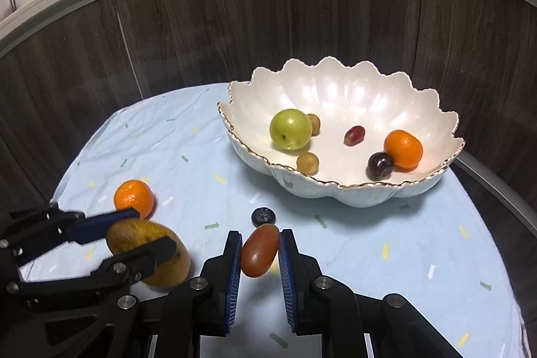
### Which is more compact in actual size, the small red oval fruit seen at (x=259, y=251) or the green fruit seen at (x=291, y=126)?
The small red oval fruit.

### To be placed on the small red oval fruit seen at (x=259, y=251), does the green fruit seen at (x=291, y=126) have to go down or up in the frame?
Down.

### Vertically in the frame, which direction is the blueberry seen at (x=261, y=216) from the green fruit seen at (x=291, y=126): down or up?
Down.

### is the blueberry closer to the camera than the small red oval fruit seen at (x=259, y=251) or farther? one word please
Farther.

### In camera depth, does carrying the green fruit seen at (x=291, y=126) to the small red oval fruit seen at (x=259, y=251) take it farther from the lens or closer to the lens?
Closer.

